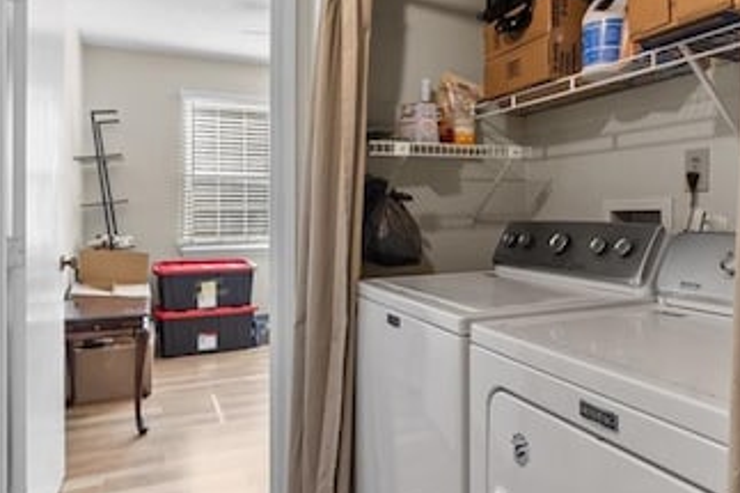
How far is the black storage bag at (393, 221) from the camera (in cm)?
190.5
